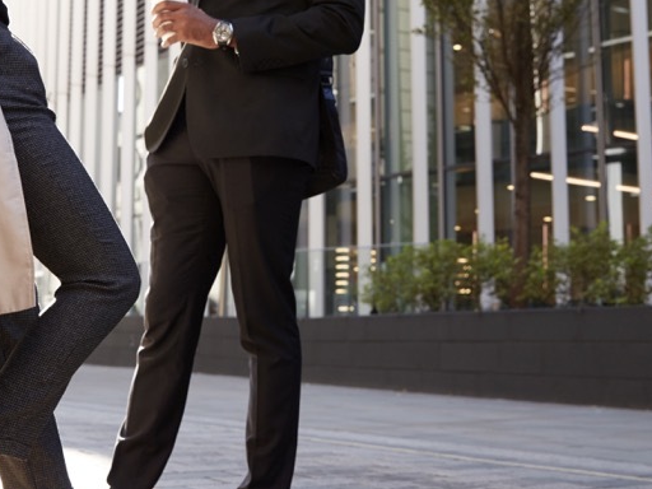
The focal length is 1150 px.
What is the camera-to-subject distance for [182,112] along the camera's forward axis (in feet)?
10.5

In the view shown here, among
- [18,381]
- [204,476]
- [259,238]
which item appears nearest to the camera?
[18,381]

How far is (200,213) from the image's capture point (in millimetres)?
3153

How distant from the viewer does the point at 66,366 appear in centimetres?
233

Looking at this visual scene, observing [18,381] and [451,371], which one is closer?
[18,381]

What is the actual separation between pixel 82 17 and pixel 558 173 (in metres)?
18.3

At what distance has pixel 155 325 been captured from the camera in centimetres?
313

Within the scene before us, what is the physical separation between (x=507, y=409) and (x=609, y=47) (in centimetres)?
663

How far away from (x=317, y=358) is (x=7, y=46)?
1189cm

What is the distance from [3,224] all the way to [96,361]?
20359 millimetres

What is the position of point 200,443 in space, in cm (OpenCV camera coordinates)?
(-68, 108, 626)

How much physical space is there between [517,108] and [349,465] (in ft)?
24.7

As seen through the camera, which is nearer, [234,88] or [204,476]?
[234,88]

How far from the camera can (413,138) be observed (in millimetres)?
17191

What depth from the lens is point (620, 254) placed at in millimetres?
10472

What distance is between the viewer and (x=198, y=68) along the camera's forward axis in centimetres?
311

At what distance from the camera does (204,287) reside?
3165mm

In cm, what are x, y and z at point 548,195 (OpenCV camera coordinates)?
(287, -64, 1497)

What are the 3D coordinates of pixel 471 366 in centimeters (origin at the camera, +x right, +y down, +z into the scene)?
(146, 121, 1165)

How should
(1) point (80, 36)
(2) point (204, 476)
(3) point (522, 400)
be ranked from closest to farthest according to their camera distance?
(2) point (204, 476) < (3) point (522, 400) < (1) point (80, 36)

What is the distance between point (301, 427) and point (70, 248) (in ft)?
17.4

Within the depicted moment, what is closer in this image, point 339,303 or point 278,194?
point 278,194

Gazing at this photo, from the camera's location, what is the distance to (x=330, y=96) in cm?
318
